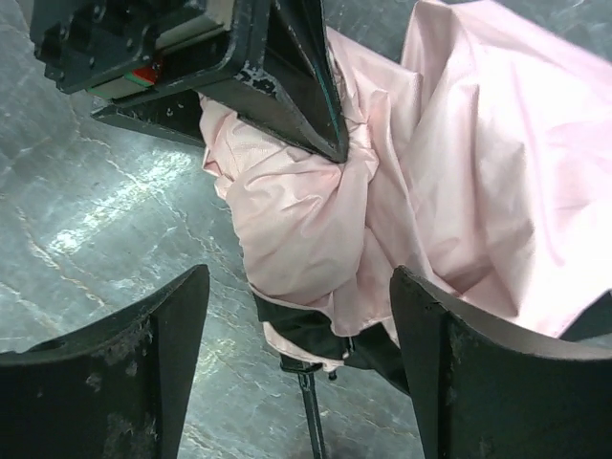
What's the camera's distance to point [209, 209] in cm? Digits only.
19.0
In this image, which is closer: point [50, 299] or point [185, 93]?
point [185, 93]
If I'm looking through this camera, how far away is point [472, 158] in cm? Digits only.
15.4
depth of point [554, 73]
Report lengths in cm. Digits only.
15.5
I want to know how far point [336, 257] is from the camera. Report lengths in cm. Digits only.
14.7
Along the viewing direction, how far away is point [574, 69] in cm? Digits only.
17.0
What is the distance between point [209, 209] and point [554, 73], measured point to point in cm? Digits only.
16.6
